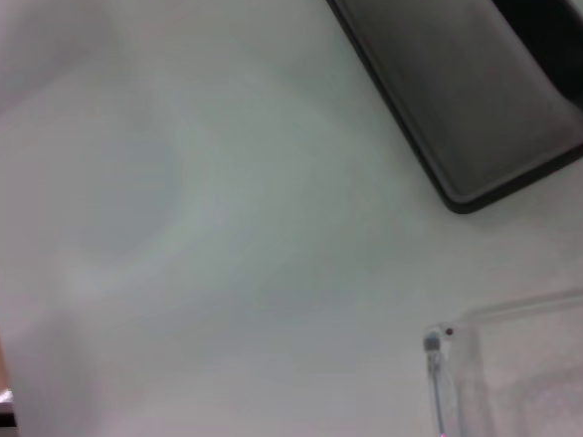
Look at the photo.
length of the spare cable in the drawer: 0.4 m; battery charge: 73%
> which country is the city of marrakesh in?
marrakesh is in morocco.
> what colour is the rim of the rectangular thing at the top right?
the rim is black.
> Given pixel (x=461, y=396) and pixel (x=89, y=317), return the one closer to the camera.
pixel (x=461, y=396)
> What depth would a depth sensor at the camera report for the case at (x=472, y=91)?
27.9 centimeters
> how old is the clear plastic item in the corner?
i can't tell how old it is from a photo.
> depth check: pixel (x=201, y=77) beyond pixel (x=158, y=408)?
yep
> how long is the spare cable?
0.4 m
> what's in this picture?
it's a slightly blurry view of a pale, smooth surface with a dark rectangular object at the upper right and a clear plastic item at the lower right.
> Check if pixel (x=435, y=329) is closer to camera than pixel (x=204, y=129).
yep
